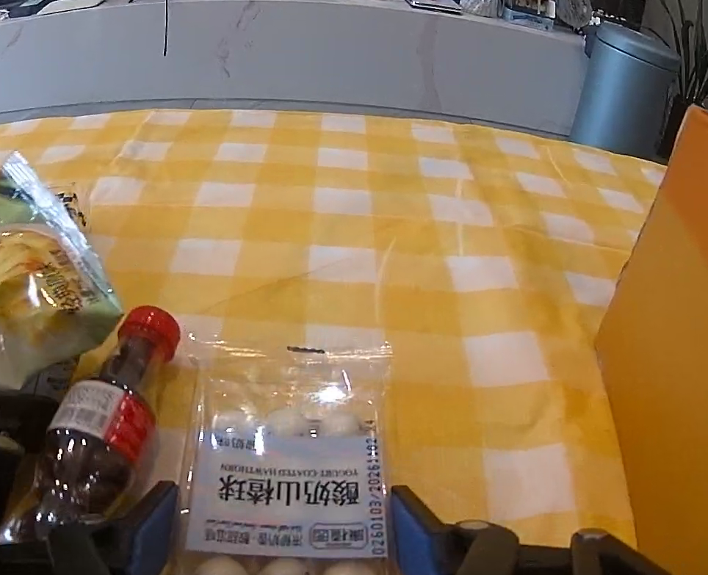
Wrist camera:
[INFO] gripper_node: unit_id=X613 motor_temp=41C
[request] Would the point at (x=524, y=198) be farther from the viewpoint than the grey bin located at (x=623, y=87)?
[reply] no
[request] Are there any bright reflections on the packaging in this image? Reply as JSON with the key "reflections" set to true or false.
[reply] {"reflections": true}
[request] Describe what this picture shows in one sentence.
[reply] A gripper holds a clear packet of yogurt-coated hawthorn balls over a checked tablecloth, with a bottle and a green snack bag on the left and an orange surface on the right.
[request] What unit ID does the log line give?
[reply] The log line gives the unit ID as X613.
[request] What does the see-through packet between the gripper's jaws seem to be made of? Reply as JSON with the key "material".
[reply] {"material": "clear plastic"}
